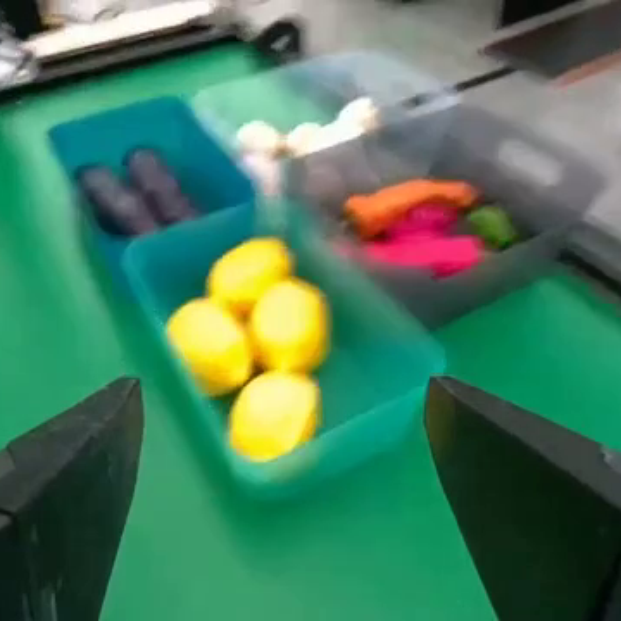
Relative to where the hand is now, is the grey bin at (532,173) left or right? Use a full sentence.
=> The grey bin at (532,173) is positioned to the gripper's right.
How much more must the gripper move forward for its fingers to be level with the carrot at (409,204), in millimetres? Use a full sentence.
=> The approach depth from the fingertips to the carrot at (409,204) is about 370 millimetres.
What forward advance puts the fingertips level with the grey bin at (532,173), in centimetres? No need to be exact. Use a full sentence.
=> Counting only the direction the gripper points, the grey bin at (532,173) is ahead of the jaw tips by 36 centimetres.
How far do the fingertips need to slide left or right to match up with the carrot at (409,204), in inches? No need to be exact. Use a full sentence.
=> The off-center distance of the carrot at (409,204) from the gripper centerline is 5 inches to the right.
